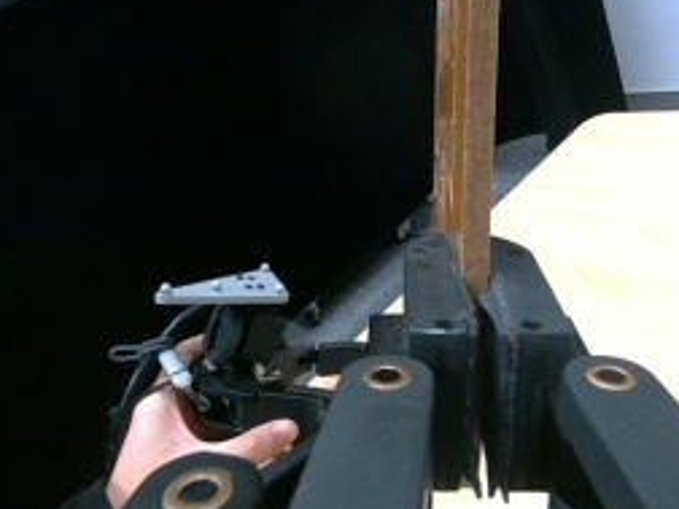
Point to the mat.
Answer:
(467,84)

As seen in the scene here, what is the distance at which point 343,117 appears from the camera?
1.423m

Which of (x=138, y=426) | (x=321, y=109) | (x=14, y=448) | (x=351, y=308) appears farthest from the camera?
(x=351, y=308)

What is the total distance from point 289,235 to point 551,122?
806mm

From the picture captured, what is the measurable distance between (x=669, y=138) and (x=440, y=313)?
52.6 centimetres

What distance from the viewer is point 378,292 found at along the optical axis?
1.656m

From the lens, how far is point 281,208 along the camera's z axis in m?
1.391

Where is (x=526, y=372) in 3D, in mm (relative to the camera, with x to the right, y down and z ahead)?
(24, 15, 74)

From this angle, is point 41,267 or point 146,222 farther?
point 146,222

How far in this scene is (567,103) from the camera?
61.21 inches

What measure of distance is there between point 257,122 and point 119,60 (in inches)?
11.67

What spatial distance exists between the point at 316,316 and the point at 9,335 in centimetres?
76.2

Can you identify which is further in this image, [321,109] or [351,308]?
[351,308]

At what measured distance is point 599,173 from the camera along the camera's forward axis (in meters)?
0.518

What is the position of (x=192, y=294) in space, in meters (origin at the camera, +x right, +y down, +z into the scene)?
(-0.081, 0.022, 0.340)

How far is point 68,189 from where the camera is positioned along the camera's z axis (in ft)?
3.767

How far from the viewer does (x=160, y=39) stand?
3.849 feet

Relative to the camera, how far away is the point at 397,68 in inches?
57.68
